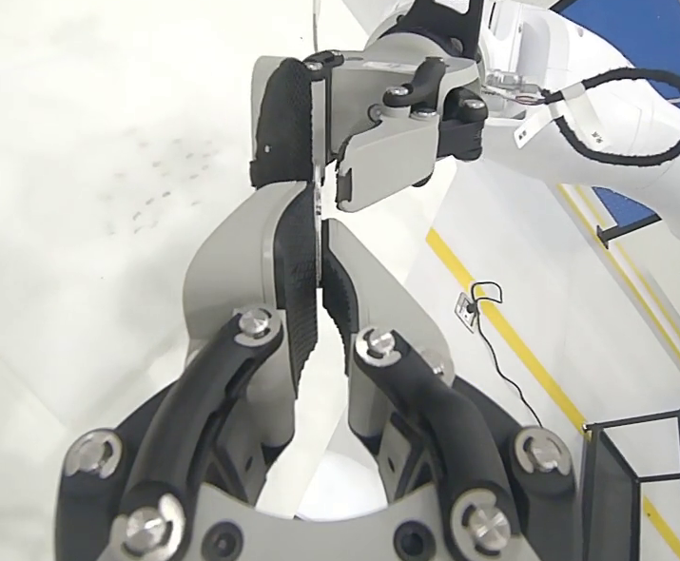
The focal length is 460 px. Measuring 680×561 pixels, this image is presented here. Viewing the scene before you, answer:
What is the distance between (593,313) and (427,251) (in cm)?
156.2

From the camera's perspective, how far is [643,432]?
266.2 centimetres

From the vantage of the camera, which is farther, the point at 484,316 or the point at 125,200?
the point at 484,316

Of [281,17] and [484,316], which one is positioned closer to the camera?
[281,17]

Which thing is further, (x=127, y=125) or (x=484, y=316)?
(x=484, y=316)

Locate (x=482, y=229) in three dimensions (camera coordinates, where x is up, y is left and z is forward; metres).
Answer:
(0.253, -0.710, 2.259)

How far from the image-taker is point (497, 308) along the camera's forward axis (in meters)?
2.11

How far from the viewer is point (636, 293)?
3563 millimetres

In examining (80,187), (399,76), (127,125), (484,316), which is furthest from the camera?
(484,316)

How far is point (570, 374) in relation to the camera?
234.6cm

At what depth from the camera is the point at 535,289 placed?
2.42 m

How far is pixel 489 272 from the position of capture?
2.17 metres

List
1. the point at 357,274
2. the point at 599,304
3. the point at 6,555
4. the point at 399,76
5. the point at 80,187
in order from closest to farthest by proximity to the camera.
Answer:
1. the point at 357,274
2. the point at 399,76
3. the point at 6,555
4. the point at 80,187
5. the point at 599,304

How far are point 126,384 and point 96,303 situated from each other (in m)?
0.05

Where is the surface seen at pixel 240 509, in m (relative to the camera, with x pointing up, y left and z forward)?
(-0.031, 0.014, 0.065)

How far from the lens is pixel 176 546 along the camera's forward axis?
0.06 metres

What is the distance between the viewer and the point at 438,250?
1.95 metres

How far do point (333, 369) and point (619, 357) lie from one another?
9.984 ft

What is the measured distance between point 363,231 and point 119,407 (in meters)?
0.29

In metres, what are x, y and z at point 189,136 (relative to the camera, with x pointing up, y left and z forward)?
(0.117, 0.122, 0.356)

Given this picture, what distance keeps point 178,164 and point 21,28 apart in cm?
14.0

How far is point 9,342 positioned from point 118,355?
2.29 inches

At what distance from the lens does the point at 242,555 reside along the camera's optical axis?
61 mm
